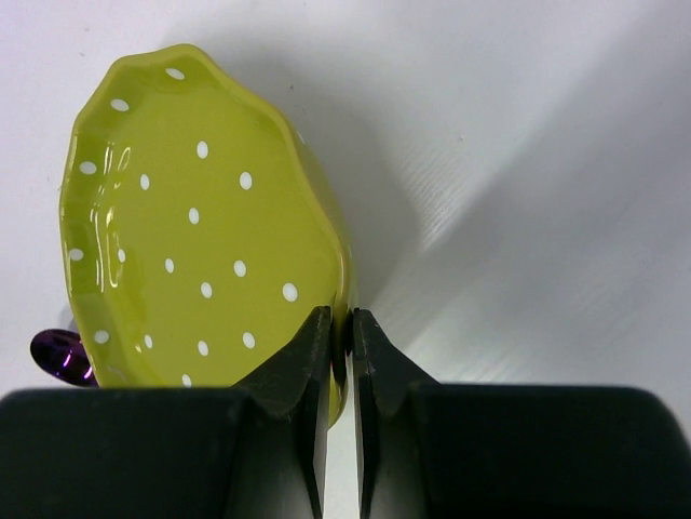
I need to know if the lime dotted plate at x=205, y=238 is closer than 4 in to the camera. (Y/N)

N.

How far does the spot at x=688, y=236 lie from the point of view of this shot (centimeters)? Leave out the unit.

15.3

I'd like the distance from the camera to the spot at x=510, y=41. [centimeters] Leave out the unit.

16.3

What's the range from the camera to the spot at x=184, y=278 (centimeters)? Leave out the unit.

20.8

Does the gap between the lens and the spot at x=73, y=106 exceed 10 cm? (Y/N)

Y.

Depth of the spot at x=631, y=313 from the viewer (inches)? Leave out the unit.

6.4

